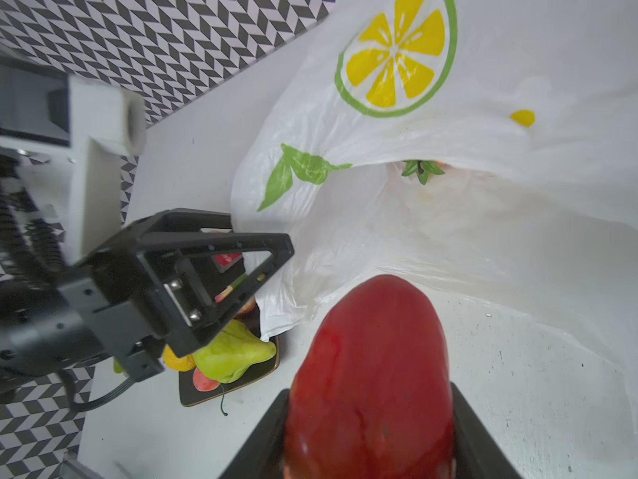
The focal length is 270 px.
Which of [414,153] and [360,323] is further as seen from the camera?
[414,153]

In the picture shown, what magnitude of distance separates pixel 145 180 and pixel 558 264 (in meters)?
0.748

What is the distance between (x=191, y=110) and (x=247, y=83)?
0.172m

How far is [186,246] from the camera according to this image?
0.523 feet

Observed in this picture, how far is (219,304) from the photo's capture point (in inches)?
7.05

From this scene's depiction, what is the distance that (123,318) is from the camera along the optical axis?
0.481 feet

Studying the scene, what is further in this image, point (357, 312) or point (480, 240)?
point (480, 240)

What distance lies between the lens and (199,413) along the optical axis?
1.263 feet

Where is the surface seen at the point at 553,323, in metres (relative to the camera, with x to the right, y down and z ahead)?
(0.181, 0.060, 0.185)

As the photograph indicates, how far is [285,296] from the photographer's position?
22.2 cm

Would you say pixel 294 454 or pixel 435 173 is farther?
pixel 435 173

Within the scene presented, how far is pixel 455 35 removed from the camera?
0.128m

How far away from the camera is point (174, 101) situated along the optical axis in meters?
0.651

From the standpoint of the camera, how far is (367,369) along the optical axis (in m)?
0.072

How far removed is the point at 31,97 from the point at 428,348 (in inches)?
7.56

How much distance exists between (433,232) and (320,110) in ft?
0.518

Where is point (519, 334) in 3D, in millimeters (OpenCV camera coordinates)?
(162, 72, 196)
